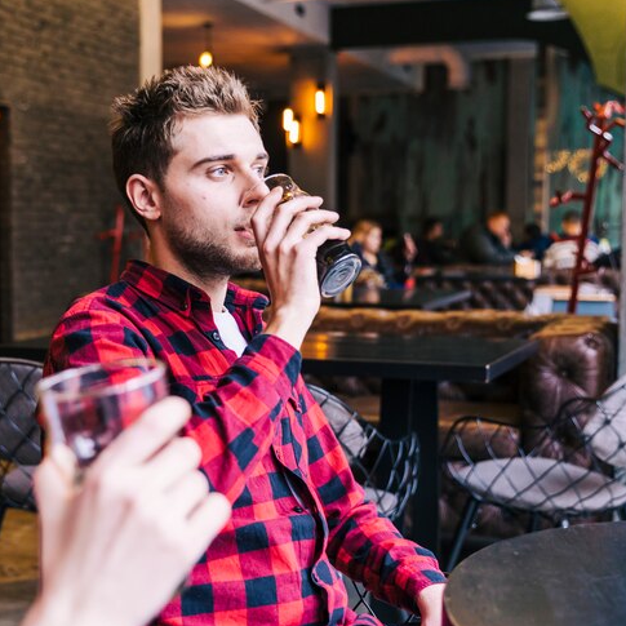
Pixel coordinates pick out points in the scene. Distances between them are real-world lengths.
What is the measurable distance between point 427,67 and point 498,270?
787 cm

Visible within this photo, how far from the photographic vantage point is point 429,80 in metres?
15.7

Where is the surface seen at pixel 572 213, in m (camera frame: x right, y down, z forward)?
(2.44, -0.94, 9.00)

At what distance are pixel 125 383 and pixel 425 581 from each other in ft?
2.75

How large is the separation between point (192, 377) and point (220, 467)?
11.9 inches

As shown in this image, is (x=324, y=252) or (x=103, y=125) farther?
(x=103, y=125)

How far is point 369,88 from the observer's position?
15.4 meters

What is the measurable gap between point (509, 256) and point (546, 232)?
4.96 m

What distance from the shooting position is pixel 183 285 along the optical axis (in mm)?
1370

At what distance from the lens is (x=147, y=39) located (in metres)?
8.73

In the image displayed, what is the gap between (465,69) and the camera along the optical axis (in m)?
14.1

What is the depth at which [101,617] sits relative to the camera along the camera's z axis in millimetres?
515

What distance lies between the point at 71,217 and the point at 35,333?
1.03 m

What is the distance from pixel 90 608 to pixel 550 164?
1422cm

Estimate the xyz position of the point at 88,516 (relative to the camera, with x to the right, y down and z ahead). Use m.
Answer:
(-0.12, 0.11, 0.50)

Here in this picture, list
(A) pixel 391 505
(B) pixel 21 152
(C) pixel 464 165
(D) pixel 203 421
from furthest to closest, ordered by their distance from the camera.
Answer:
(C) pixel 464 165
(B) pixel 21 152
(A) pixel 391 505
(D) pixel 203 421

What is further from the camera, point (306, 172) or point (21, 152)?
point (306, 172)

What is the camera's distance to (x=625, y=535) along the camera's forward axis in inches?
46.4

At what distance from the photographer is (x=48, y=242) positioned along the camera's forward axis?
7.77 m

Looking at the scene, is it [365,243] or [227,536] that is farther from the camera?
[365,243]

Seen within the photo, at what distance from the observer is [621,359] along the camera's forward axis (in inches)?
129

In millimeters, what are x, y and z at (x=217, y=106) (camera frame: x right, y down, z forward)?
(-140, -303, 1421)

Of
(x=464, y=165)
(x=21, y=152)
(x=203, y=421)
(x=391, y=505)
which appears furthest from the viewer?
(x=464, y=165)
